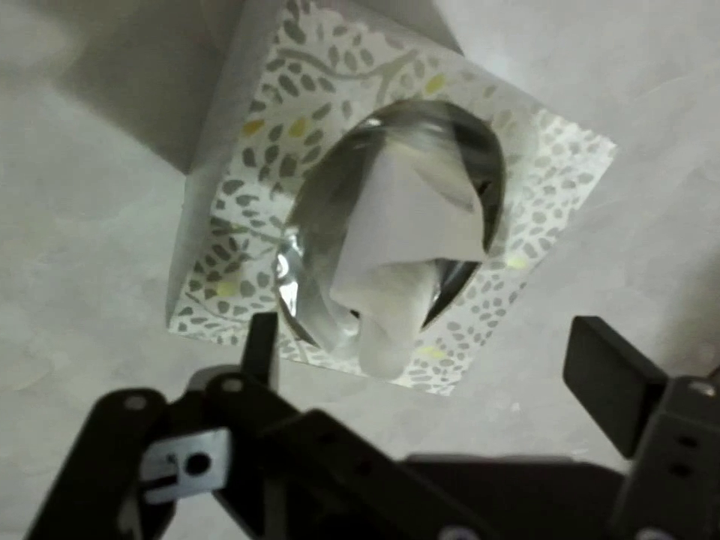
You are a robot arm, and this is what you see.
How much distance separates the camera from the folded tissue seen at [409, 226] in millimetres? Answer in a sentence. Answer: The scene depth at the folded tissue seen at [409, 226] is 140 mm.
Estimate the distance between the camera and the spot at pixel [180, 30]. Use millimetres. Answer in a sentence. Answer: As far as I can tell, the spot at pixel [180, 30] is 249 mm from the camera.
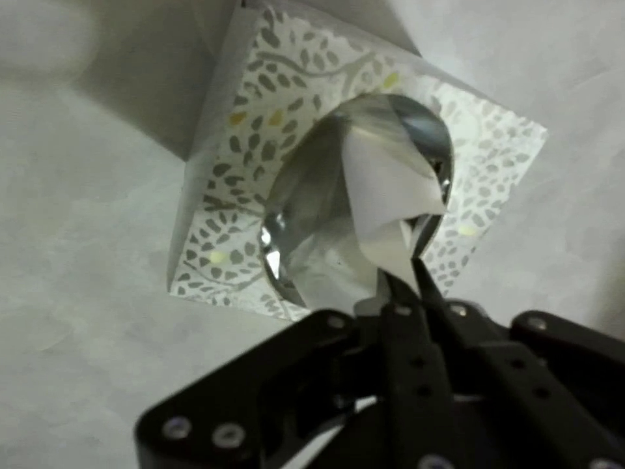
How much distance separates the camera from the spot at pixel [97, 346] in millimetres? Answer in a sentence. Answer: The scene depth at the spot at pixel [97, 346] is 358 mm.
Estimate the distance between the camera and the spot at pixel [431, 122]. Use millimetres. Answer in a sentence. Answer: As far as I can tell, the spot at pixel [431, 122] is 157 mm from the camera.
